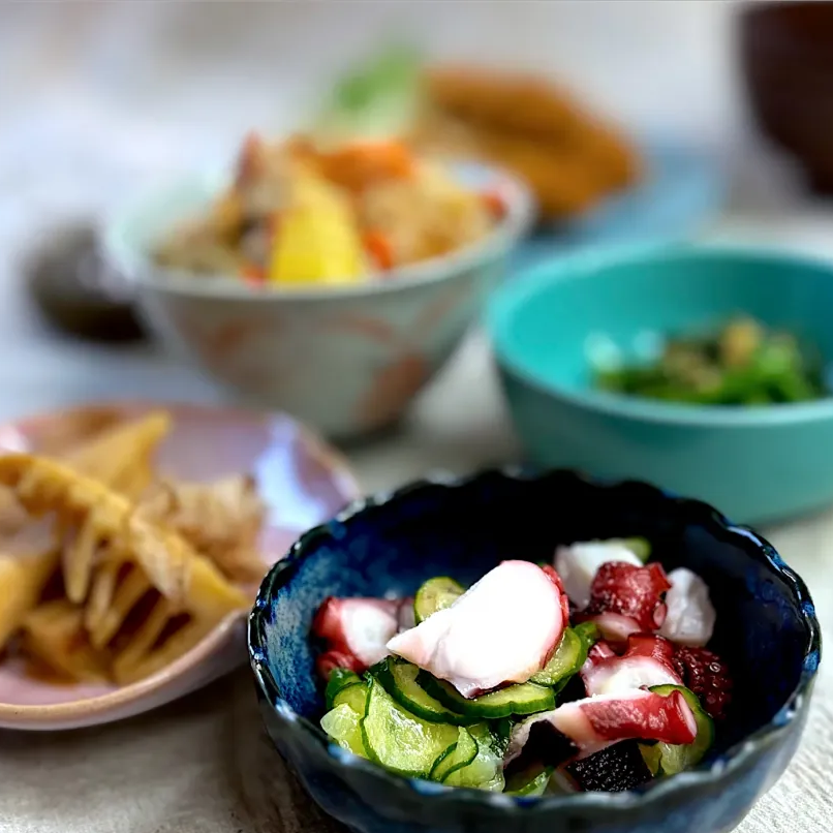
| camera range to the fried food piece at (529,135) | 66.4 cm |
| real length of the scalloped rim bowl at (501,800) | 10.3 cm |
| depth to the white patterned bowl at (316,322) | 44.4 cm |
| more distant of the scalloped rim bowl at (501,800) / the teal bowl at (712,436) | The teal bowl |
